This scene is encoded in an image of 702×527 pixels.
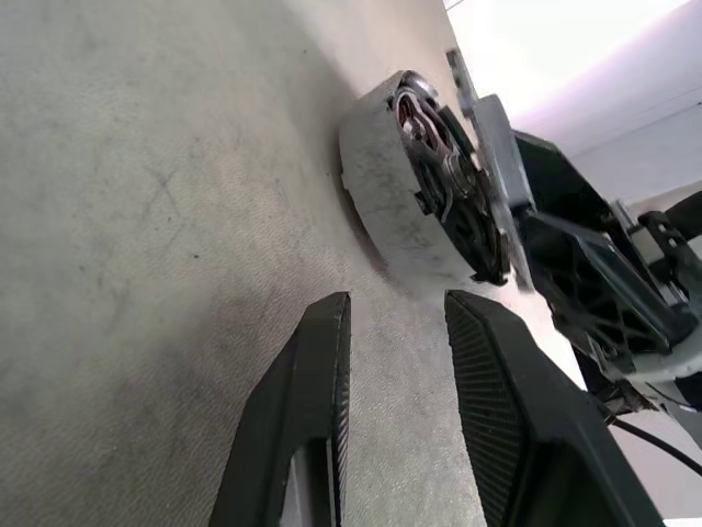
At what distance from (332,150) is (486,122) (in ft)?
0.181

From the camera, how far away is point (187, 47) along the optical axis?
0.112 meters

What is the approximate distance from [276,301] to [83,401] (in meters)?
0.050

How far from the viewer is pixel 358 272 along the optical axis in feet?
0.484

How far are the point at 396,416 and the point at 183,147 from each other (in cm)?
9.8

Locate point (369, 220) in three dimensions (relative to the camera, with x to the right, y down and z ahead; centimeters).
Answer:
(0.6, -1.5, 14.9)

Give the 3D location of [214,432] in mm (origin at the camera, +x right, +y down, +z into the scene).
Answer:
(-26, 32, 82)

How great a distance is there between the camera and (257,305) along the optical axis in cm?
10.3

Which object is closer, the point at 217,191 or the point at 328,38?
the point at 217,191

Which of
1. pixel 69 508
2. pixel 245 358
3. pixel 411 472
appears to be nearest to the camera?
pixel 69 508

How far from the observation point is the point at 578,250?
12.9cm

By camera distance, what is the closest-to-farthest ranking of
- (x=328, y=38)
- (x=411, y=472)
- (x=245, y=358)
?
(x=245, y=358), (x=411, y=472), (x=328, y=38)

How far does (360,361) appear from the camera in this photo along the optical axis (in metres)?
0.130

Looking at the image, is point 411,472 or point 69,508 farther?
point 411,472

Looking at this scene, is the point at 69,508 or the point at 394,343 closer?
the point at 69,508

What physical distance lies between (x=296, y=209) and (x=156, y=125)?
0.149 ft

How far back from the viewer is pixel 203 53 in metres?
0.117

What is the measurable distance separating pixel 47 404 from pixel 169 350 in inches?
0.83

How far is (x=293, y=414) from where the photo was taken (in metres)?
0.063

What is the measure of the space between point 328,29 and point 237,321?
0.511 ft

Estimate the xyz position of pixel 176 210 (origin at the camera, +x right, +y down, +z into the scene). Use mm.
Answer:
(-38, -12, 93)

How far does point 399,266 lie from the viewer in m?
0.154

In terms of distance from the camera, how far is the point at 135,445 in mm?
71
